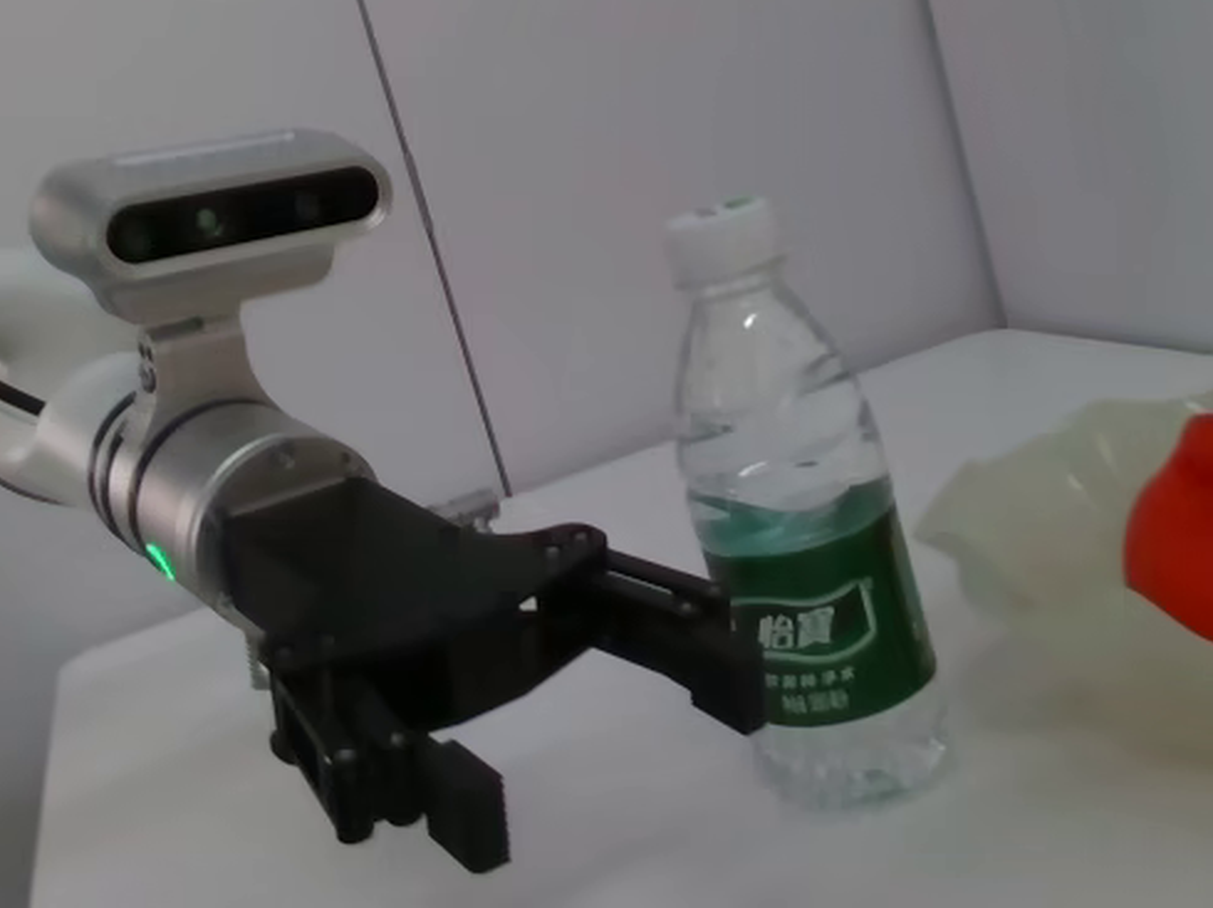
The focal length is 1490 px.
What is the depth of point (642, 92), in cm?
88.9
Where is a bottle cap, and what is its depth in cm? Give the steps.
Location: (724, 241)
Opposite edges: (670, 255), (775, 227)
Apparent size = sqrt((775 - 670)^2 + (255 - 227)^2) = 109 px
True size: about 3.1 cm
Depth = focal length * true size / apparent size = 1490 * 3.1 / 109 = 42.4 cm
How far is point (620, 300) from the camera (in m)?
0.902
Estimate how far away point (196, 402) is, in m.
0.442
